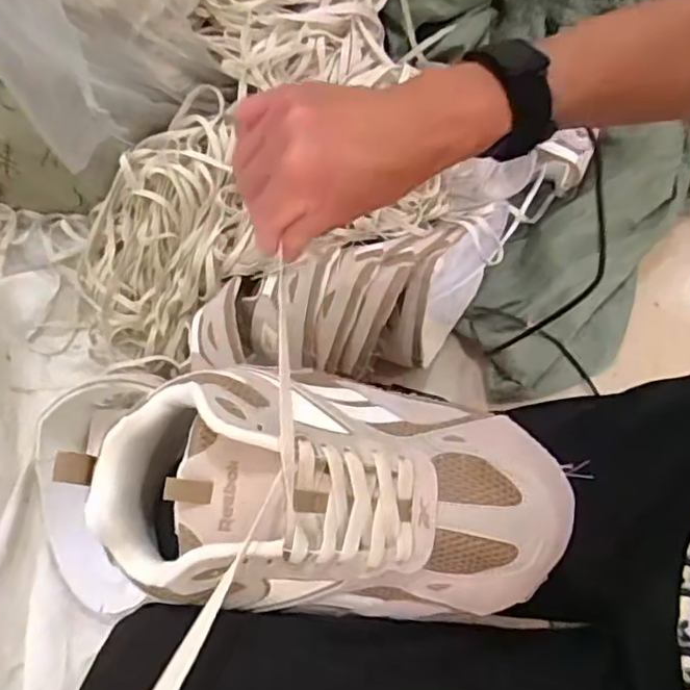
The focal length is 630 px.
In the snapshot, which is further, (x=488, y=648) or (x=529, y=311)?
(x=529, y=311)

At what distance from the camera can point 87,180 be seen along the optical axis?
0.708 metres

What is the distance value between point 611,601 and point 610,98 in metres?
0.264

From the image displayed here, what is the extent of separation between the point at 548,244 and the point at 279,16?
1.341 feet

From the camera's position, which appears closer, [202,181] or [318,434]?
[318,434]

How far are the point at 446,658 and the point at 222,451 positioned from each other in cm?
16.2

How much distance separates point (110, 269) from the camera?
720mm

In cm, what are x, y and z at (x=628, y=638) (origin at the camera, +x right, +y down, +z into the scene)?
(15.0, 15.6, 33.6)

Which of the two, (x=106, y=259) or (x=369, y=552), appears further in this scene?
(x=106, y=259)

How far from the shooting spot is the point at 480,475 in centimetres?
32.7

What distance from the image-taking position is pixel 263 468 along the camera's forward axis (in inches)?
12.36

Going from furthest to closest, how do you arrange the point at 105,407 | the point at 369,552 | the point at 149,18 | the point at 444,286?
the point at 444,286 > the point at 105,407 > the point at 149,18 > the point at 369,552

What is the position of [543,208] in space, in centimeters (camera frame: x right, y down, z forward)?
(25.9, -17.7, 82.7)

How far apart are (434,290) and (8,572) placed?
22.57 inches

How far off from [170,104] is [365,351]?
33.2cm

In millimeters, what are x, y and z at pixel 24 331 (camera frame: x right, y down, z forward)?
(-384, -16, 758)

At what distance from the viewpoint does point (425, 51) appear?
2.815ft

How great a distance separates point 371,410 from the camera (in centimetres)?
35.3

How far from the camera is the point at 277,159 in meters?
0.288

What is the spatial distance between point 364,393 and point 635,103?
0.679 feet

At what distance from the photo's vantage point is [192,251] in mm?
654

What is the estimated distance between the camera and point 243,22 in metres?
0.655

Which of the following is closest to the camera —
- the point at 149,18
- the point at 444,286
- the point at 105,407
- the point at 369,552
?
the point at 369,552
